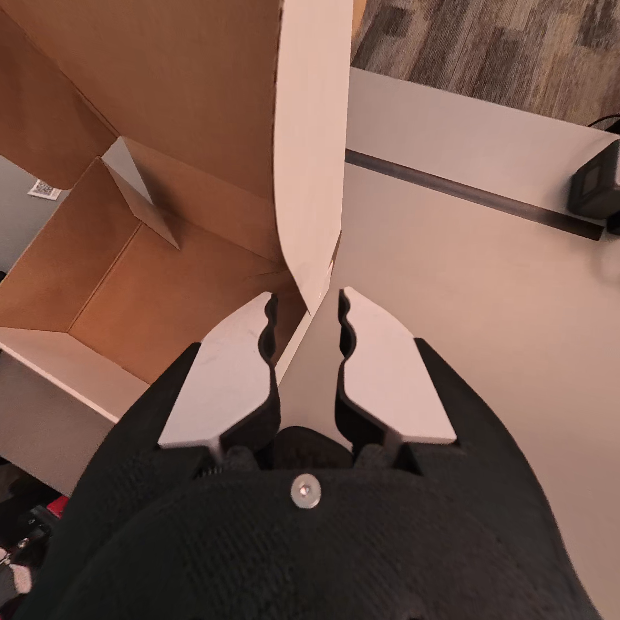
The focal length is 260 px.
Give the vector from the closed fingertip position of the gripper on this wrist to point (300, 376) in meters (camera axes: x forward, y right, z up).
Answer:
(0.197, -0.012, -0.094)

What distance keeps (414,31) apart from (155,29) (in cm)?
190.8

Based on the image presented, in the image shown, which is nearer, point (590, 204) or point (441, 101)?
point (590, 204)

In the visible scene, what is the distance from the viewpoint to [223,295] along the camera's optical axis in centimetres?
36.9

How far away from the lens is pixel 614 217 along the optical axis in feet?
1.128

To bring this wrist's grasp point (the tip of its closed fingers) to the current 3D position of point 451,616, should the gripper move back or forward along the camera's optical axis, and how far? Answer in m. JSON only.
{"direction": "back", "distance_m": 0.108}

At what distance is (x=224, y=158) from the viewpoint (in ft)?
0.770

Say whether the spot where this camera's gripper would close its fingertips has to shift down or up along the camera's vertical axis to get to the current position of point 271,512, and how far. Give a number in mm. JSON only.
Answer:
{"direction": "down", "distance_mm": 44}

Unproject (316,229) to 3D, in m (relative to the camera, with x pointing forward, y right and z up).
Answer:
(0.135, 0.003, 0.042)

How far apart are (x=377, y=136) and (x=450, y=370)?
44.5cm

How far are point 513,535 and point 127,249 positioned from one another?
1.589ft

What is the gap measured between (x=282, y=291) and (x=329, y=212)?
0.217 metres

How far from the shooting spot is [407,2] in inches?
56.05

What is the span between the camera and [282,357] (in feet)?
0.944

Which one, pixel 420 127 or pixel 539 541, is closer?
pixel 539 541

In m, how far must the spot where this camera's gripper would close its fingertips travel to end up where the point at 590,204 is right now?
0.432

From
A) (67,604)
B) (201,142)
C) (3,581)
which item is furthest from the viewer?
(3,581)

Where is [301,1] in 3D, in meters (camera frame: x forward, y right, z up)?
(0.068, -0.002, 0.081)

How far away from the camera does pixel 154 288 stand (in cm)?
37.7

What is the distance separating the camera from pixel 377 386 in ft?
0.250

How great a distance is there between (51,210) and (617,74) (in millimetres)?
2238

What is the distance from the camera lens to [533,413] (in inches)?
12.31

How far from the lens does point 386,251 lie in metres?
0.370

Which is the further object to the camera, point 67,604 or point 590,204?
point 590,204

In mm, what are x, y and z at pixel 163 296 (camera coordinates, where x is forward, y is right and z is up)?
(374, -210, 19)

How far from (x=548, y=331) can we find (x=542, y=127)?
1.028 ft

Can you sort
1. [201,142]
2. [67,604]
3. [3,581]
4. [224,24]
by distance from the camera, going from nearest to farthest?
[67,604]
[224,24]
[201,142]
[3,581]
